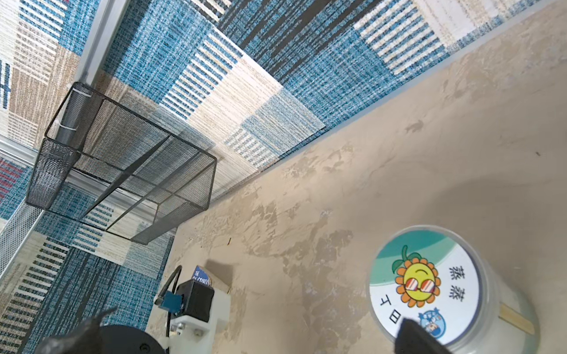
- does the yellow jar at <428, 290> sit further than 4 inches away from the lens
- yes
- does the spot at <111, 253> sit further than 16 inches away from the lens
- yes
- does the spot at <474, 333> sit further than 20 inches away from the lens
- no
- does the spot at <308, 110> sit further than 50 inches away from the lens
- no
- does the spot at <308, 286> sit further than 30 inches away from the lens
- no
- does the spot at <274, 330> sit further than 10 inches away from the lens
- yes
